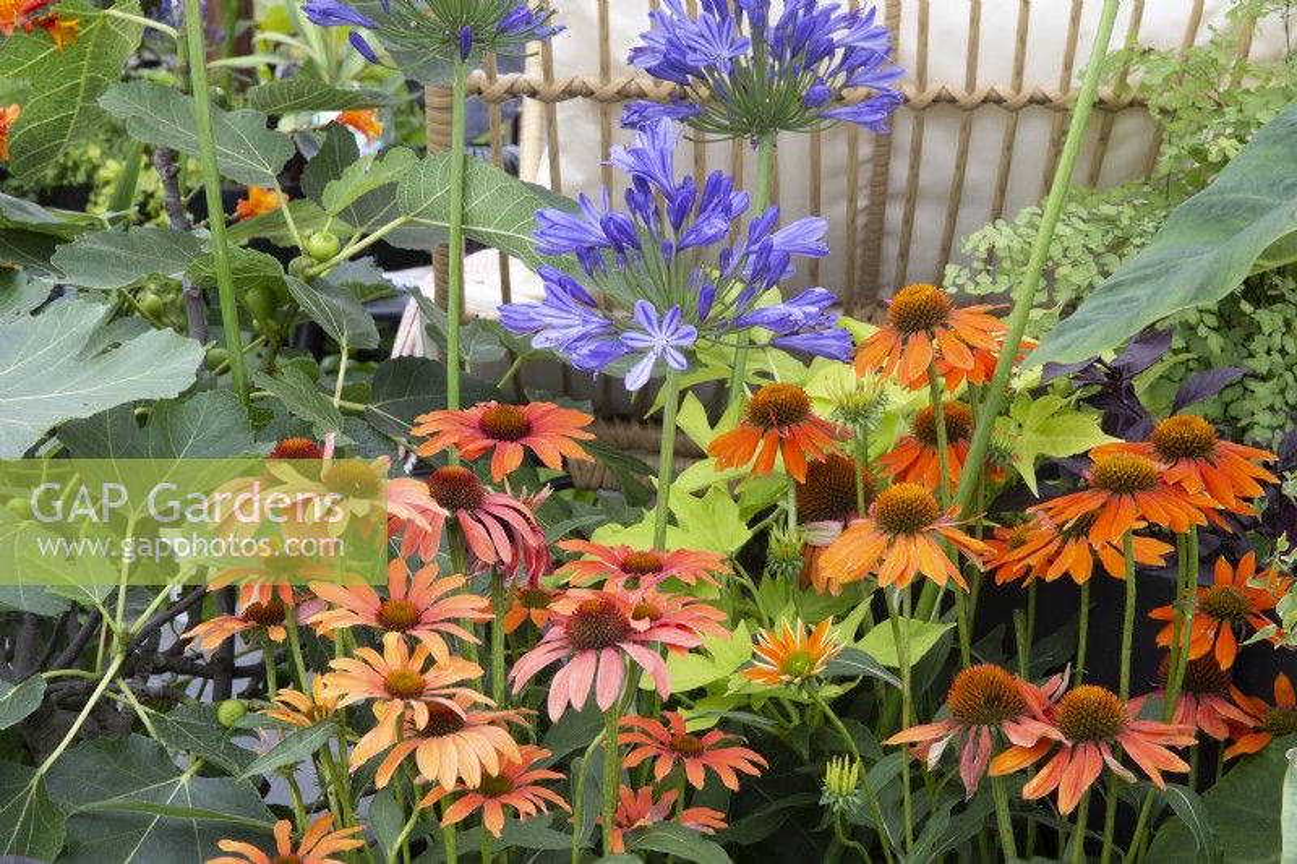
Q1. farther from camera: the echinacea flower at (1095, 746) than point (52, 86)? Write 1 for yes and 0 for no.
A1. 0

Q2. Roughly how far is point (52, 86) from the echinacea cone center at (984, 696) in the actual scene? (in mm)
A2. roughly 775 mm

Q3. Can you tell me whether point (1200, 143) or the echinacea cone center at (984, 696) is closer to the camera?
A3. the echinacea cone center at (984, 696)

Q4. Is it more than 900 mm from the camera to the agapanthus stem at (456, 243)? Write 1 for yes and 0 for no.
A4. 1

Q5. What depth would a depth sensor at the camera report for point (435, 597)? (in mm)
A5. roughly 1103 mm

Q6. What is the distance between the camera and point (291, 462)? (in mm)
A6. roughly 1139 mm

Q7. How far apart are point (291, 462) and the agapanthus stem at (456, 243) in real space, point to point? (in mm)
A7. roughly 166 mm

